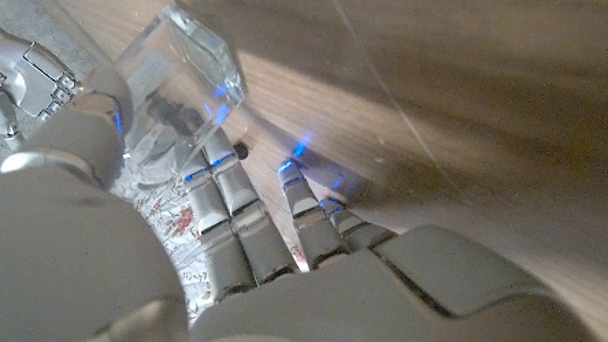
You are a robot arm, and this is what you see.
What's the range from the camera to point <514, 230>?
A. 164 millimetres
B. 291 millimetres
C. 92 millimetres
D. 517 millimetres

C

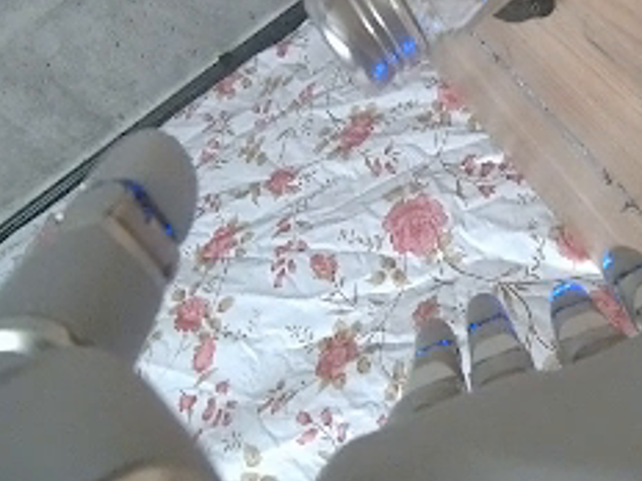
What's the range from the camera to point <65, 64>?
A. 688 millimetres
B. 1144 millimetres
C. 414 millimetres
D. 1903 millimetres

B

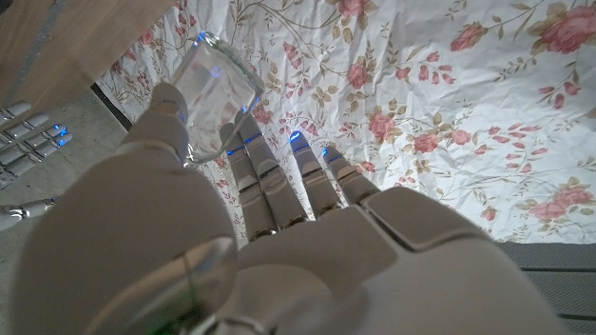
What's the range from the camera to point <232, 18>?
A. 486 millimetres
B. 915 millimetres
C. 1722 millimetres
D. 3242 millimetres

A

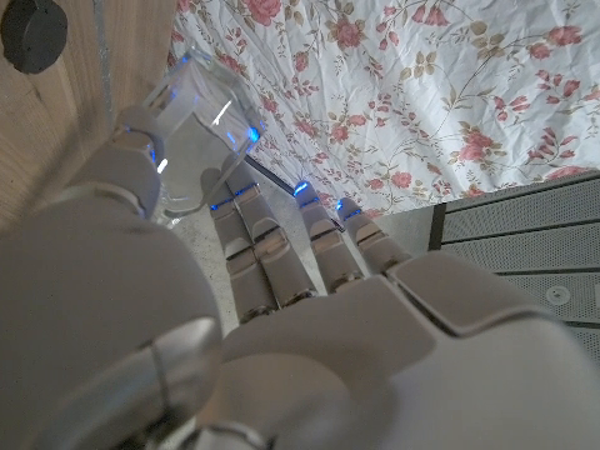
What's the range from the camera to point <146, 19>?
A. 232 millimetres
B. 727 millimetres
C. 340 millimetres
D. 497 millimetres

D

